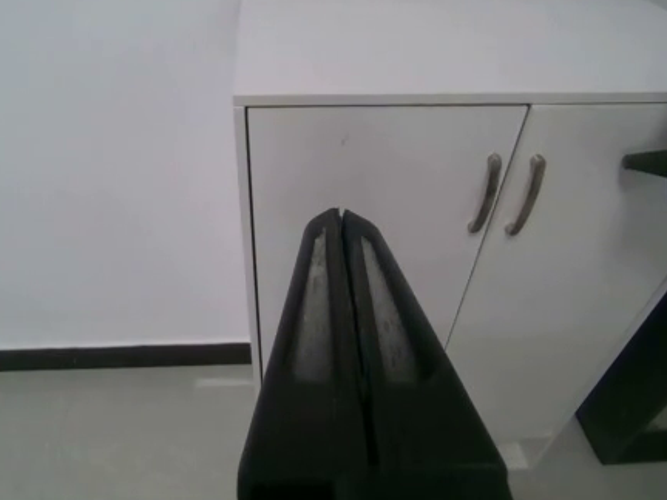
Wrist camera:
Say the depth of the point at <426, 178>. 16.8in.
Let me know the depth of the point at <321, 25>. 18.5in.
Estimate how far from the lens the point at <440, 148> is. 16.0in.
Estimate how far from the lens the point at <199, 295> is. 33.4in.
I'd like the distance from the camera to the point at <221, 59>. 22.8in.
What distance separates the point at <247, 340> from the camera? 36.9in.
